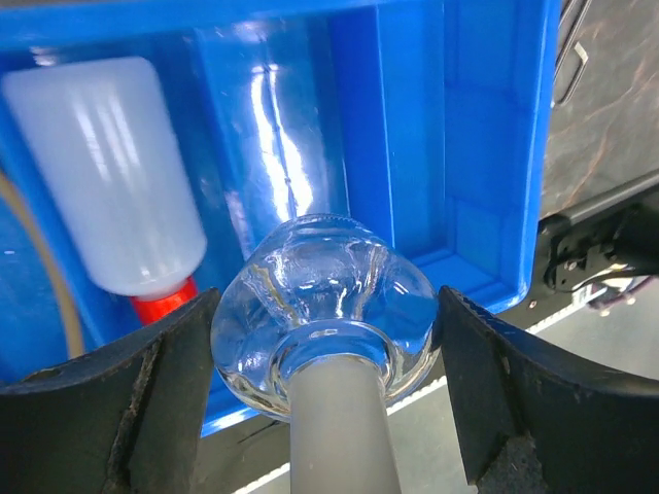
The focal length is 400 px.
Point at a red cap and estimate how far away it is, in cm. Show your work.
Location: (149, 311)
Endpoints: (137, 311), (197, 290)
Size in the image = √((197 − 137)² + (311 − 290)²) = 64 px
True size ≈ 3.3 cm
Depth = focal length × true size / size in the image = 400 × 3.3 / 64 = 20.6 cm
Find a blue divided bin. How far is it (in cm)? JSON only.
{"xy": [408, 105], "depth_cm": 27.7}
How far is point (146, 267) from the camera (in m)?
0.19
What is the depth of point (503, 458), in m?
0.09
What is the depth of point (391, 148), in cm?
28.4
